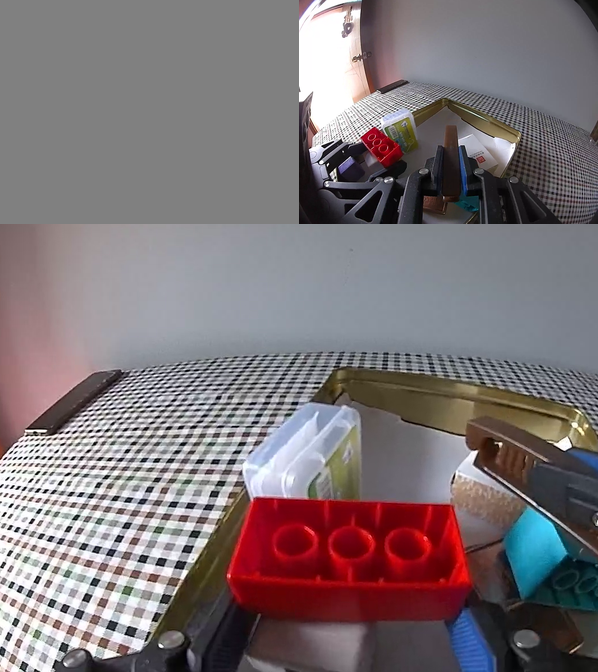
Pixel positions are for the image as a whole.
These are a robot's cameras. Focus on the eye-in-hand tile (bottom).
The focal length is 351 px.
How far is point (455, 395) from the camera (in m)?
0.249
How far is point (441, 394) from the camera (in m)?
0.252
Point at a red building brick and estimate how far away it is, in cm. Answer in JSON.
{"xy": [351, 563], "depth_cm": 8.9}
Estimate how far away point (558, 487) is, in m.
0.111
